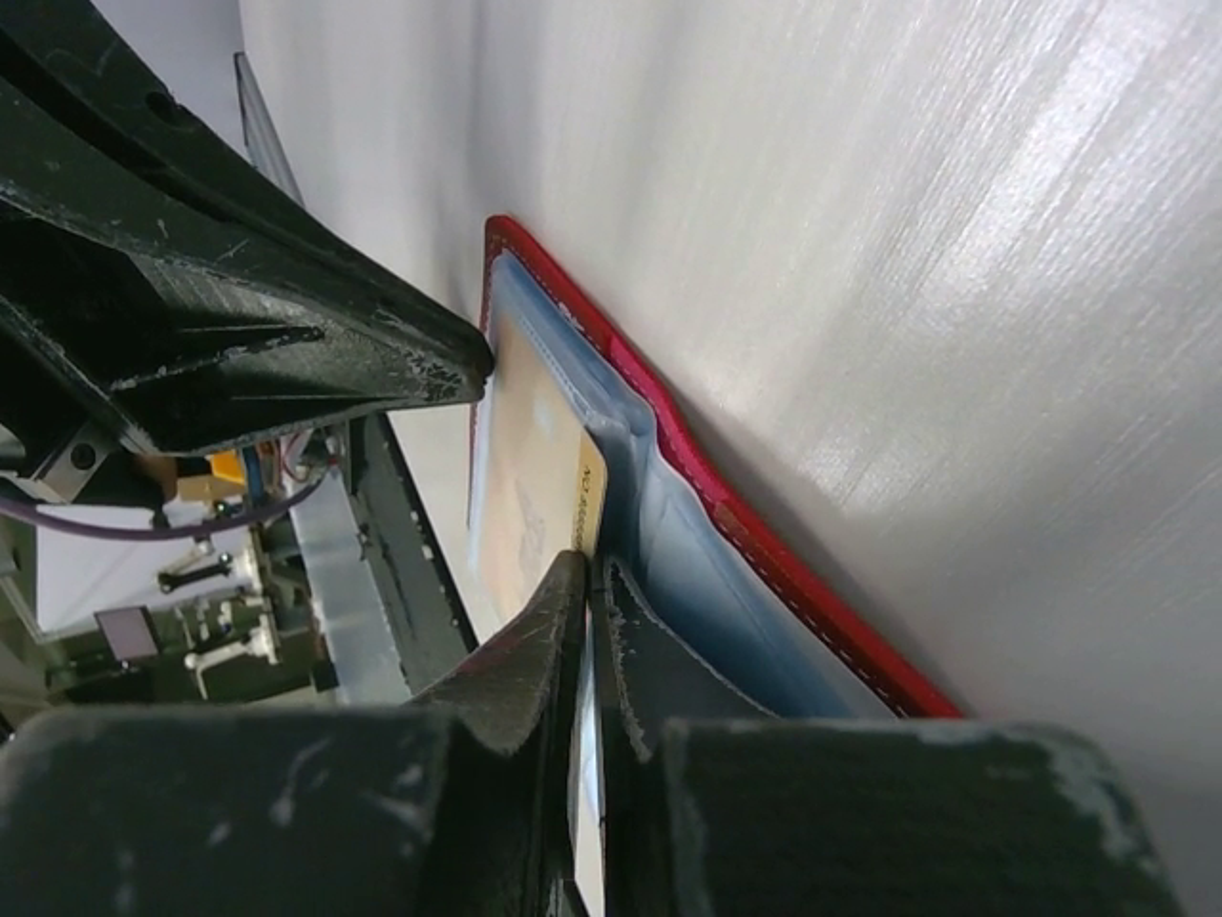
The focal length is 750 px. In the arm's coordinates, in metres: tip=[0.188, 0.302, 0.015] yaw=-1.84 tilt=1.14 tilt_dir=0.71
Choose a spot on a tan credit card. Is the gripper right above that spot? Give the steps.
Tan credit card: at (545, 488)
Going straight down, the gripper lands at: (623, 558)
Error right in the image: about -0.017 m
Error up in the image: about 0.012 m
Image right, in the arm's axes = (cos(yaw), sin(yaw)) = (cos(-1.84), sin(-1.84)) = (-0.266, -0.964)
Image up, in the arm's axes = (-sin(yaw), cos(yaw)) = (0.964, -0.266)
Move = error right * image right + error up * image up = -0.017 * (-0.266, -0.964) + 0.012 * (0.964, -0.266) = (0.016, 0.013) m
Goal = tip + move = (0.188, 0.302) + (0.016, 0.013) = (0.204, 0.315) m
Length of the move = sqrt(0.016^2 + 0.013^2) = 0.021 m
Lined up (within 0.02 m)? 0.021 >= 0.02, so no
